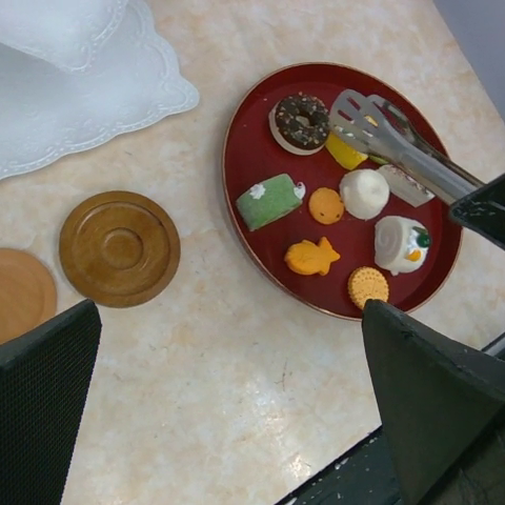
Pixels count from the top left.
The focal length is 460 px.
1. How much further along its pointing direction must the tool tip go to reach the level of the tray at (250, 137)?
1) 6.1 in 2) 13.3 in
2) 13.3 in
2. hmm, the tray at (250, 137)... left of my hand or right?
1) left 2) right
2) right
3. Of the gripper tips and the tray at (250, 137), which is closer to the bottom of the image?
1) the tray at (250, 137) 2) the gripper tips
2) the gripper tips
